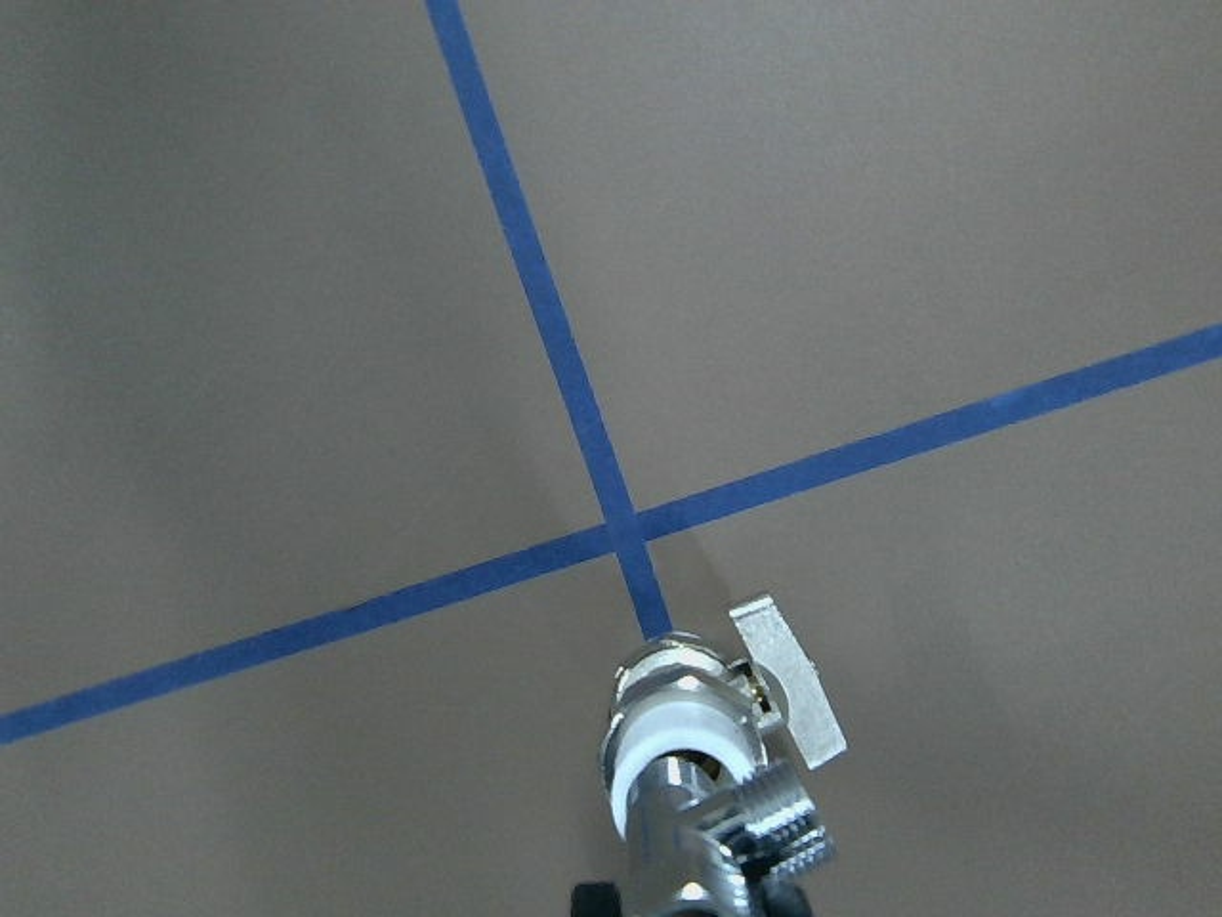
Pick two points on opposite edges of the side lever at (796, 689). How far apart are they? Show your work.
True size ≈ 4.8 cm
Edge pixels: (752, 603), (832, 757)
Size in pixels = √((832 - 752)² + (757 - 603)²) = 174 px
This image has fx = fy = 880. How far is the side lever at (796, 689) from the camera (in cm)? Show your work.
Distance = focal length × true size / size in pixels = 880 × 4.8 / 174 = 24.3 cm
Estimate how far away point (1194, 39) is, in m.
0.267
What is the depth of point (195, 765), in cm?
30.2
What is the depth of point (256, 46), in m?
0.291
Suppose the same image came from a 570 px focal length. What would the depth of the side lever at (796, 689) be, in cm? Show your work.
Distance = focal length × true size / size in pixels = 570 × 4.8 / 174 = 15.7 cm
